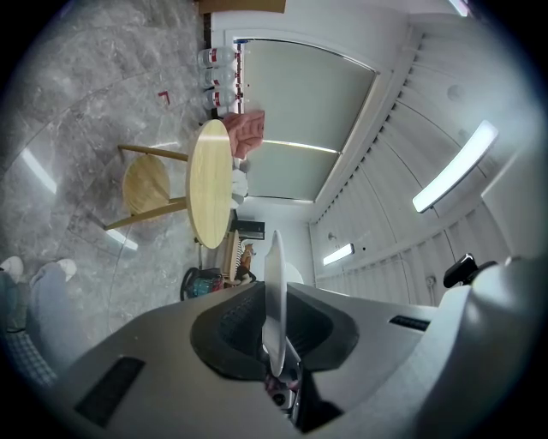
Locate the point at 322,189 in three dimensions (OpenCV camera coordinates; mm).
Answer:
(1407, -854, 3348)

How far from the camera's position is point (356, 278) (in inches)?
84.74

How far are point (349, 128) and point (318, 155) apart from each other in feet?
2.82

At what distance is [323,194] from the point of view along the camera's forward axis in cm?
333.0

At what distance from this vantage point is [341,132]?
6.703 ft

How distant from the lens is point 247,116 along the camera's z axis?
1.57 m

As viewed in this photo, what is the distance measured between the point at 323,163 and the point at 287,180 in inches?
38.21

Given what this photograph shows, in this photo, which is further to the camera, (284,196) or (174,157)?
(284,196)

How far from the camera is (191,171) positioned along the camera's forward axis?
0.29 metres

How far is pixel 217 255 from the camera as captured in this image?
2.56 meters

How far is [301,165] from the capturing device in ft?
9.14

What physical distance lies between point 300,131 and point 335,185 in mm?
1515

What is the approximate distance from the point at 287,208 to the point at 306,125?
2317mm

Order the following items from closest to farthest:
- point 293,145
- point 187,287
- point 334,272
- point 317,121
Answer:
point 187,287
point 317,121
point 293,145
point 334,272

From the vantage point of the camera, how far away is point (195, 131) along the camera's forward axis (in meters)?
1.32

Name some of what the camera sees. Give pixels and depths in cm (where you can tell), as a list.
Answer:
- plate [275,275]
- table [211,185]: 46.2 cm

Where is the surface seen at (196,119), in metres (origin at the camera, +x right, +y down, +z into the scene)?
(-0.949, -1.281, 1.258)

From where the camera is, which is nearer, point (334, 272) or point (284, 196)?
point (334, 272)
